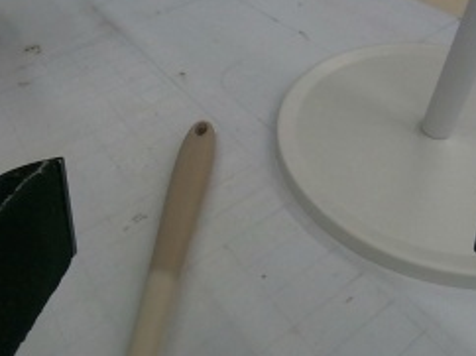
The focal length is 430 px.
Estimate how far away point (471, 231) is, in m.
0.215
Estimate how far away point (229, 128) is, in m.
0.306
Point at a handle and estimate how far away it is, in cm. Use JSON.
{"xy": [195, 160], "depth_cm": 26.5}
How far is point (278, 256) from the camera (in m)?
0.231
